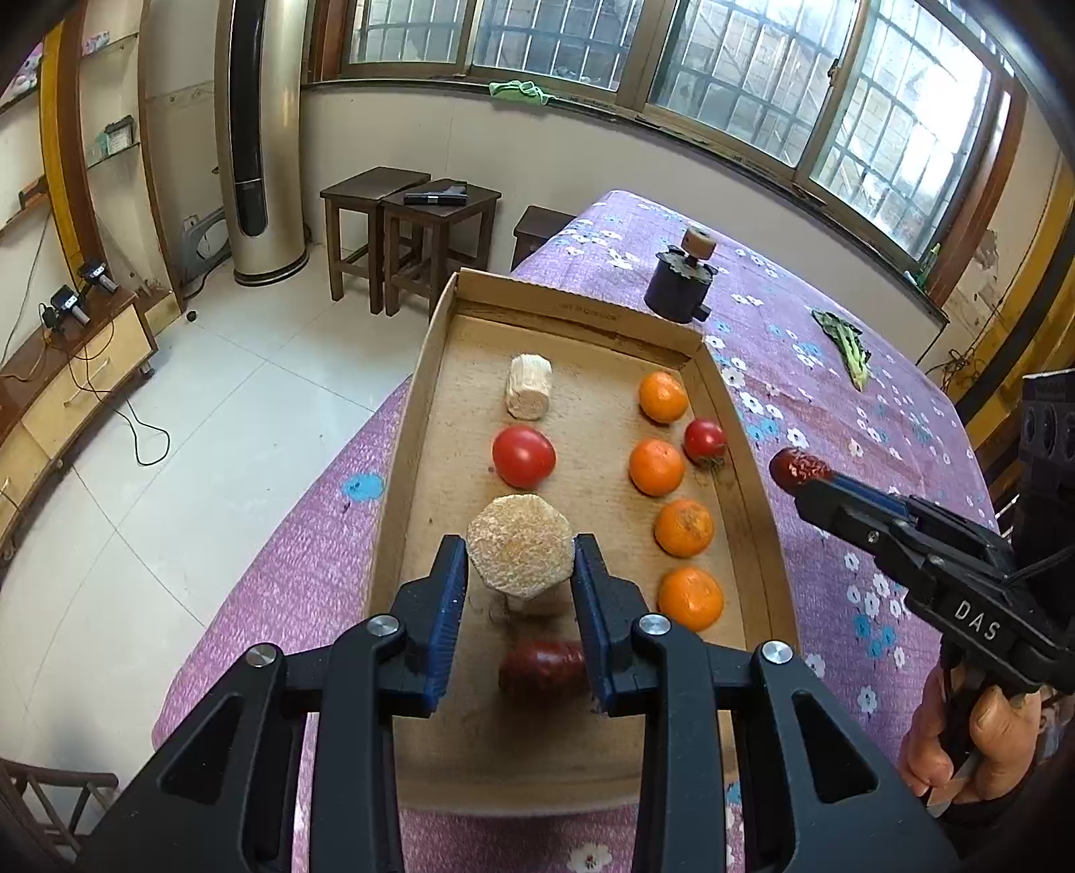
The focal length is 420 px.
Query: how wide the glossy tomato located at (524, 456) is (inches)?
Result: approximately 1.2 in
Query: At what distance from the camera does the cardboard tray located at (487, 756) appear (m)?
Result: approximately 0.136 m
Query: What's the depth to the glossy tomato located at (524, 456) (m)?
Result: approximately 0.202 m
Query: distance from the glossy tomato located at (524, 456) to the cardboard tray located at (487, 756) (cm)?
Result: approximately 14.2 cm
